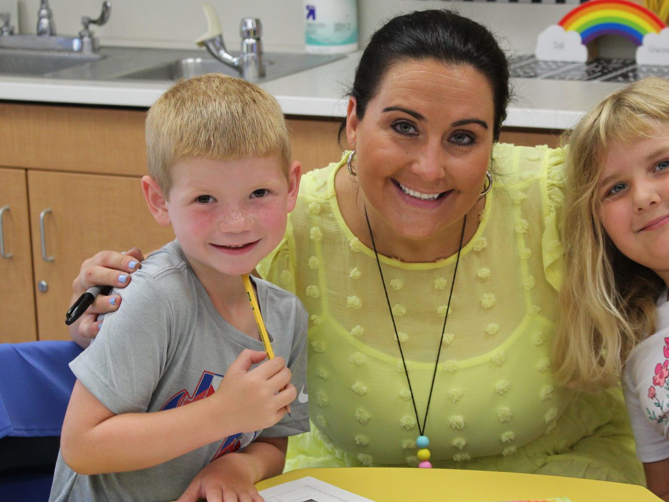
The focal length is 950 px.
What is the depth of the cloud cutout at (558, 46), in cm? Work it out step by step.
Opposite edges: (535, 48), (587, 48)
Physical size ≈ 14.0 cm
Size in the image = 587 - 535 = 52 px
Depth = focal length · physical size / size in the image = 950 · 14.0 / 52 = 255.8 cm
